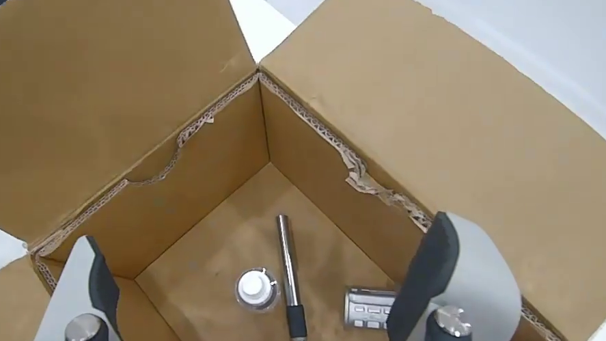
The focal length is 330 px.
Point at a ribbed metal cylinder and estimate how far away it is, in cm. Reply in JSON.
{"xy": [367, 309], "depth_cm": 31.6}
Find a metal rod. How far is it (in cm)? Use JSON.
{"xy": [295, 314], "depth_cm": 34.5}
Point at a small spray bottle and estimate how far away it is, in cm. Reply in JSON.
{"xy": [255, 289], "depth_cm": 32.8}
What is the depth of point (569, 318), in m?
0.200
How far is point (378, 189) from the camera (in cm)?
24.9
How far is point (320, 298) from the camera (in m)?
0.365
